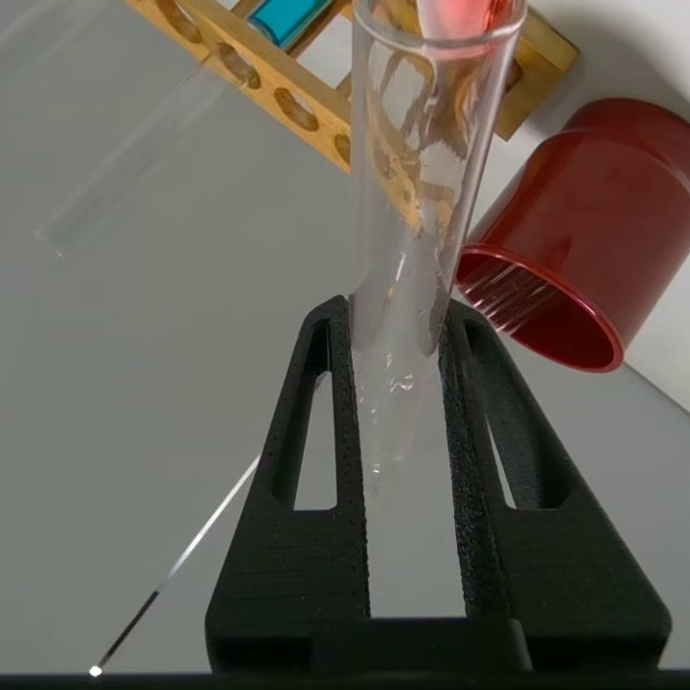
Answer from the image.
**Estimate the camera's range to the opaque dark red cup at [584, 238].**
Depth: 22.4 centimeters.

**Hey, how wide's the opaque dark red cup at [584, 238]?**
Around 7.3 centimeters across.

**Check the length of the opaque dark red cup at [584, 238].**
It's about 11.3 centimeters long.

